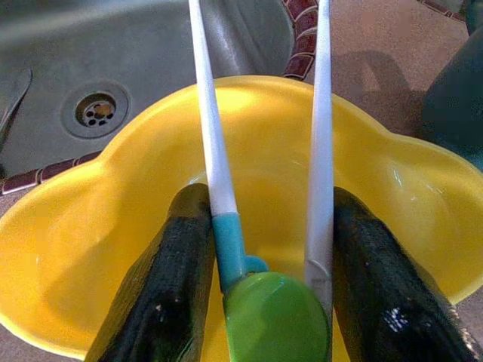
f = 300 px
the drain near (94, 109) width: 8.4 cm
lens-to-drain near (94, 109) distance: 38.0 cm
